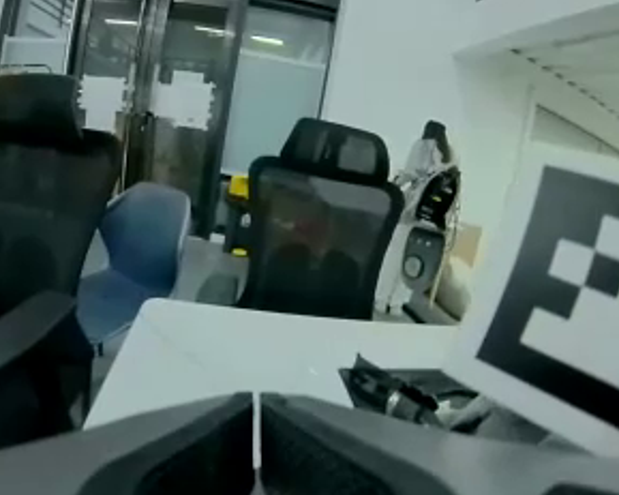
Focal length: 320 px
(1) Give an estimate of the distance between the surface at (x=191, y=228) and the spot at (x=416, y=393).
Solution: 323 cm
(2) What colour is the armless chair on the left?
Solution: Greyish blue
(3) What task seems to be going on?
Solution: A gripper seems to be held over a white table, perhaps about to handle the dark items on it.
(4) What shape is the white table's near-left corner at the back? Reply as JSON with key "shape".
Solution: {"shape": "rounded"}
